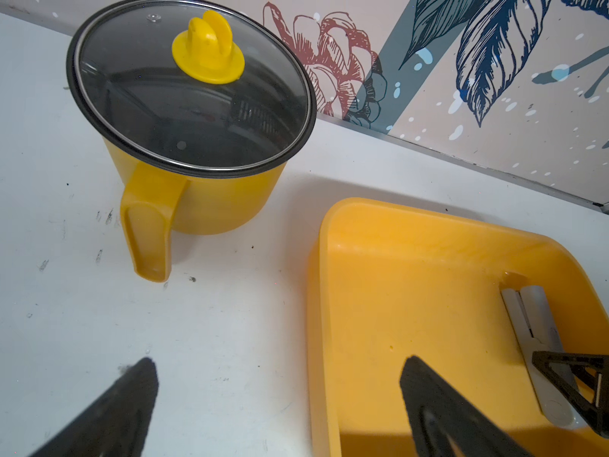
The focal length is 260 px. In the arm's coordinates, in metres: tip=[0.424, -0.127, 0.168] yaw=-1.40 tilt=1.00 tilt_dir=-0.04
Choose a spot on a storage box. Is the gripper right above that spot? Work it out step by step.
Storage box: pixel (409, 277)
Going straight down, the gripper lands at: (224, 370)
Error right in the picture: about 0.212 m
Error up in the picture: about 0.094 m
Picture right, in the arm's axes = (cos(yaw), sin(yaw)) = (cos(-1.40), sin(-1.40)) = (0.170, -0.985)
Picture up, in the arm's axes = (-sin(yaw), cos(yaw)) = (0.985, 0.170)
Move = error right * picture right + error up * picture up = 0.212 * (0.170, -0.985) + 0.094 * (0.985, 0.170) = (0.129, -0.193) m
New position = tip + move = (0.424, -0.127) + (0.129, -0.193) = (0.553, -0.320) m
Length of the move = sqrt(0.129^2 + (-0.193)^2) = 0.232 m
Lined up (within 0.02 m)? 0.232 >= 0.02, so no
